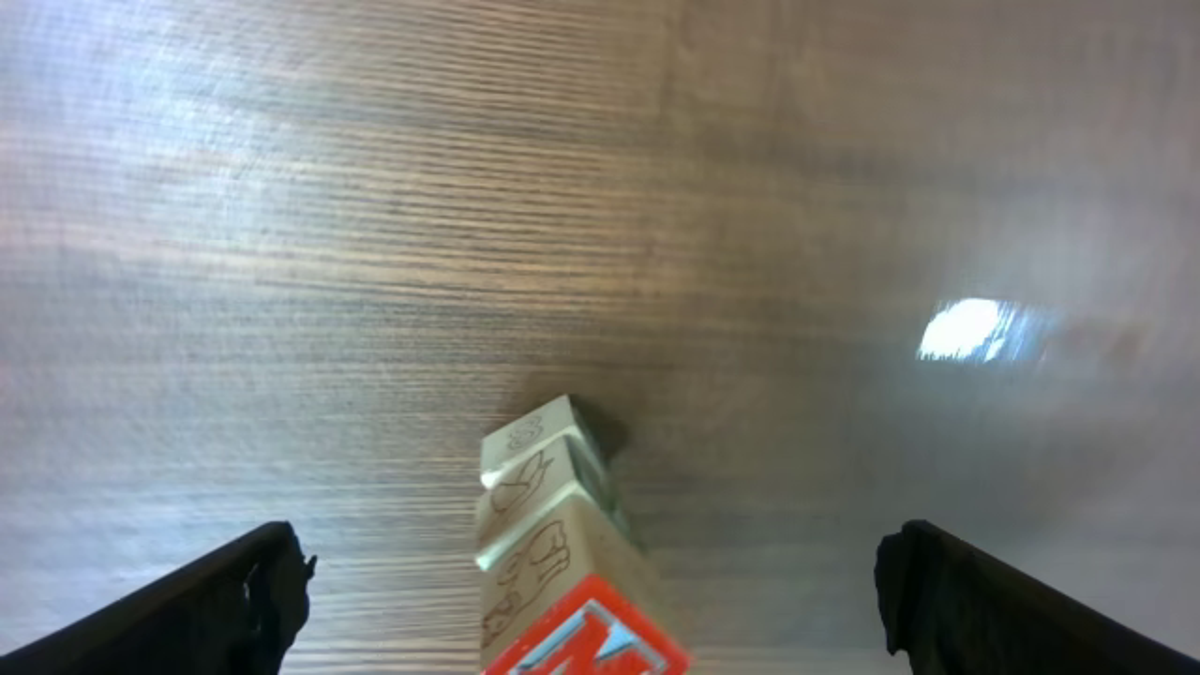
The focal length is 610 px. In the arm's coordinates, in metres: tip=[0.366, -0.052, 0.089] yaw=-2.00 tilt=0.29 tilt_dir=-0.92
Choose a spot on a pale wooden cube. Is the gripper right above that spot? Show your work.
Pale wooden cube: pixel (552, 422)
Spot straight below the gripper: (553, 379)
Gap right in the image ≈ -0.001 m
Gap up in the image ≈ -0.007 m
Image right, in the arm's axes = (cos(yaw), sin(yaw)) = (cos(-2.00), sin(-2.00)) = (-0.416, -0.909)
Image up, in the arm's axes = (-sin(yaw), cos(yaw)) = (0.909, -0.416)
Move = gap right × image right + gap up × image up = -0.001 × (-0.416, -0.909) + (-0.007) × (0.909, -0.416) = (-0.006, 0.004) m
New position = tip + move = (0.366, -0.052) + (-0.006, 0.004) = (0.360, -0.048) m
Distance to move = √((-0.006)² + 0.004²) = 0.007 m
Lined up (within 0.02 m)? 0.007 < 0.02, so yes
